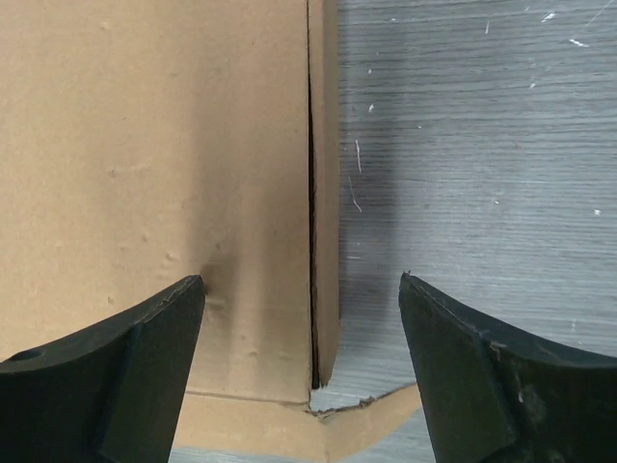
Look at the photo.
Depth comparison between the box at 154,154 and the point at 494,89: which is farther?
The point at 494,89
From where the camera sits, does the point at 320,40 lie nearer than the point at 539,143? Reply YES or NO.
YES
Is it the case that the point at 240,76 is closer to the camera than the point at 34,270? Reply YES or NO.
YES
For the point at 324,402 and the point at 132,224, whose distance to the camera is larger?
The point at 324,402
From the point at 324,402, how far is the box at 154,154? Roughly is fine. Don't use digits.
Nineteen centimetres
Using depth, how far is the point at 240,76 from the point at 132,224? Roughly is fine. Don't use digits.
Eight centimetres
